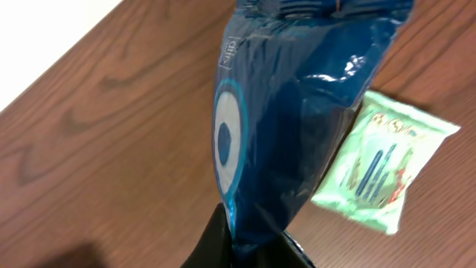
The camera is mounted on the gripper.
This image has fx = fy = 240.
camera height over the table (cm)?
It's 27.6 centimeters up.
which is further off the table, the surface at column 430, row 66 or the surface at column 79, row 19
The surface at column 79, row 19 is higher.
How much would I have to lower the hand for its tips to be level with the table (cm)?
I'd estimate 18.1 centimeters.
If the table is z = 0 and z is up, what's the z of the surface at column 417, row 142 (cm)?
Its height is 2.9 centimeters.
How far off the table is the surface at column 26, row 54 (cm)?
It's 3.8 centimeters up.
